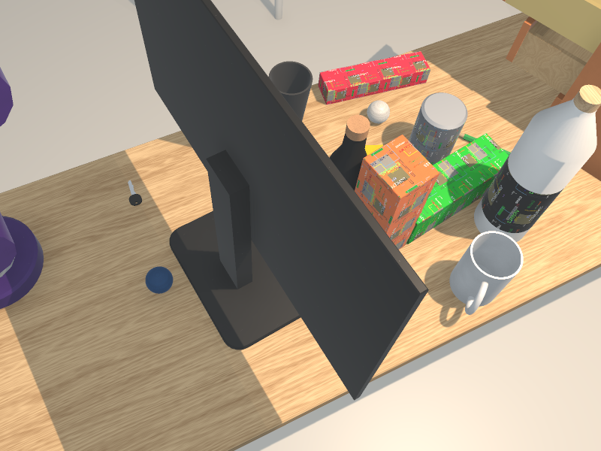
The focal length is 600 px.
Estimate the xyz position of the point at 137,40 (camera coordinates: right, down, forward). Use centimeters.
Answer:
(-54.6, -61.9, 202.6)

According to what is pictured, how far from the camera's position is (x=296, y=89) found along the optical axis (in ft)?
3.376

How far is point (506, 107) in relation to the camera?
110.3cm

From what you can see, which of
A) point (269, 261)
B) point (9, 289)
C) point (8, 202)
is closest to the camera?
point (269, 261)

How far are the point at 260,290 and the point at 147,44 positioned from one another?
37.7 cm

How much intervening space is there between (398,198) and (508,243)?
213mm

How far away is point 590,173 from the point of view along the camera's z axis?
1040 millimetres

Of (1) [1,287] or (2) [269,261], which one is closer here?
(2) [269,261]

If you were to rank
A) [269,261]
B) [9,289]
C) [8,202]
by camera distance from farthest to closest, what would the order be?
[8,202], [9,289], [269,261]

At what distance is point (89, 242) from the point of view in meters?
0.927

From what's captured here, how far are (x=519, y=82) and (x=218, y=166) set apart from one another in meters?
0.711

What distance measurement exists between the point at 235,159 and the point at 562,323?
1283 mm

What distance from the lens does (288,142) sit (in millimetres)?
499

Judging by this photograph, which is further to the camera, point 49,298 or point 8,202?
point 8,202

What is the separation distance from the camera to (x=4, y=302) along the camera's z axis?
85.6 centimetres

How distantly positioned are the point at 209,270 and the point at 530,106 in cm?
65.9

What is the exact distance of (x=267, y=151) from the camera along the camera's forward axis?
22.00 inches

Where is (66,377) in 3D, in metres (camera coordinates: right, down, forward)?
(-0.321, 0.209, 0.829)

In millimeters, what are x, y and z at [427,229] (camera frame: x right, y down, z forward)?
(202, 7, 959)

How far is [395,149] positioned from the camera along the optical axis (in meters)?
0.785

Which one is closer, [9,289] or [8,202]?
[9,289]

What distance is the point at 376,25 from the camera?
6.967ft

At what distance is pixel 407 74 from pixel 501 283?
435mm
